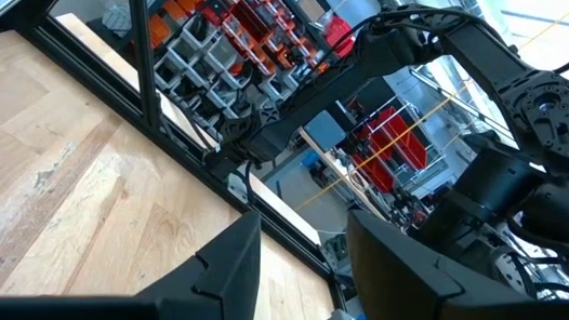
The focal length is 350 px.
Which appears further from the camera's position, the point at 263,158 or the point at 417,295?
the point at 263,158

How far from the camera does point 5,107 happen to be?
36.6 cm

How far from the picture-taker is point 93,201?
0.38m

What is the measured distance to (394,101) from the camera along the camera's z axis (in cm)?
418.2

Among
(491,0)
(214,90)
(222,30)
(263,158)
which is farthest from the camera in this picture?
(491,0)

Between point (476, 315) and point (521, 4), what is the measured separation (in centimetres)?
496.5

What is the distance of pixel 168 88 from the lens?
2.08m

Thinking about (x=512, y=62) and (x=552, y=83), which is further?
(x=512, y=62)

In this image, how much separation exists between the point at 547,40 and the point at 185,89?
12.679 feet

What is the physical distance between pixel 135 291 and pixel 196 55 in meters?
1.89

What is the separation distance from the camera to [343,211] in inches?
173.14

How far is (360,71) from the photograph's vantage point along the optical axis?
51.5 centimetres

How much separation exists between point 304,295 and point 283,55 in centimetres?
173.7

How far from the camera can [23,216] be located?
0.30 metres

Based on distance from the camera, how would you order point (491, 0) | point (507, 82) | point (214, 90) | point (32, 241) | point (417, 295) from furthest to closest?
point (491, 0) → point (214, 90) → point (507, 82) → point (32, 241) → point (417, 295)

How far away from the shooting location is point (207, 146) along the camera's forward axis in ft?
2.18

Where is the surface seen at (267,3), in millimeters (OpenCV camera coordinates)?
(-102, -911, 2046)

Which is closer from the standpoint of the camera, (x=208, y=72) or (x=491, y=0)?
(x=208, y=72)

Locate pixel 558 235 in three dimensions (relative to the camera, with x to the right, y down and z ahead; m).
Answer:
(0.209, 0.057, 0.274)

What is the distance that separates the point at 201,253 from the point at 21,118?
413 millimetres

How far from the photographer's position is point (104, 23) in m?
2.34

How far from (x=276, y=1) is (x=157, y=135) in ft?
5.85

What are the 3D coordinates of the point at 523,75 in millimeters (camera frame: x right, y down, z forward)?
(228, -81, 345)
